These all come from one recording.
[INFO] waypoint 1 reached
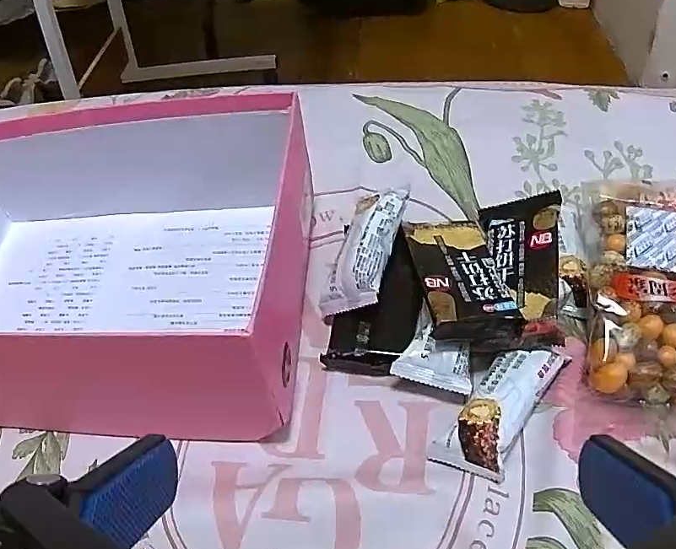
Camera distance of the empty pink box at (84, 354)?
Around 306 mm.
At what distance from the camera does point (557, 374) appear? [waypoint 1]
Close to 367 mm.
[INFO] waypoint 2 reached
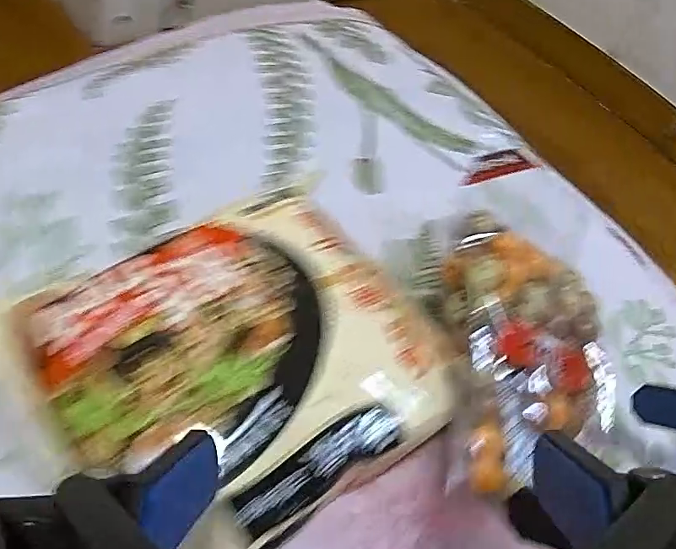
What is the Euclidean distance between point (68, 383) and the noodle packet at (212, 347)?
Just about 58 mm.
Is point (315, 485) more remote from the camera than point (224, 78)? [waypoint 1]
no
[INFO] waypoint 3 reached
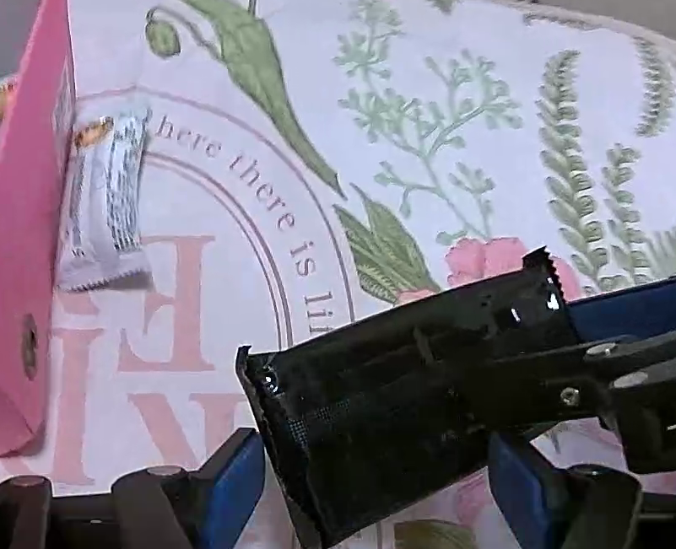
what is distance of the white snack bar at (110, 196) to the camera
Estimated at 270 mm.
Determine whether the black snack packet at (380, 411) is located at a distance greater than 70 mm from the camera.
yes
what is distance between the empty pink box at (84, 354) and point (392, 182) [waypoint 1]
291 mm or so.
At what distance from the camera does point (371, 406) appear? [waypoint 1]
About 379 mm from the camera.
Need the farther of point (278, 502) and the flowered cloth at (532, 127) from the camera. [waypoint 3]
The flowered cloth at (532, 127), by depth.
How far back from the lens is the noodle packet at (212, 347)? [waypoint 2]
It's 240 mm away.
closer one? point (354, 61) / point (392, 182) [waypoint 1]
point (392, 182)
